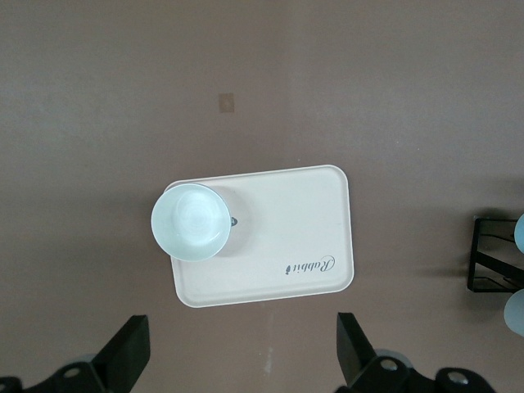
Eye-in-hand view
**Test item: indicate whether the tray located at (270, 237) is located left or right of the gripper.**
right

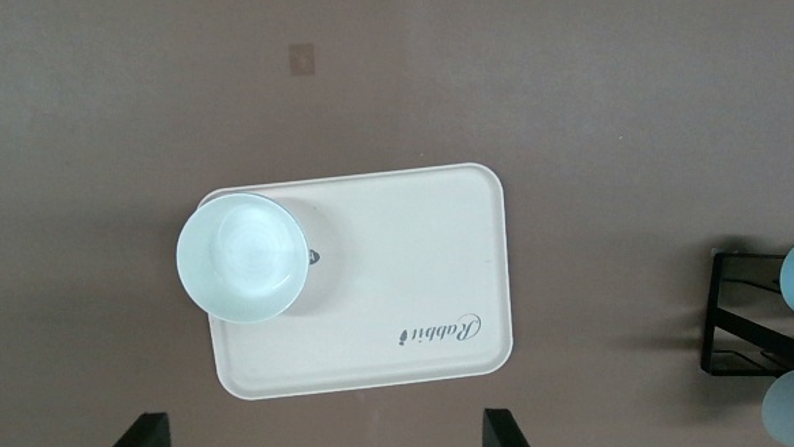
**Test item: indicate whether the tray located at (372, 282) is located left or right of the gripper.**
right

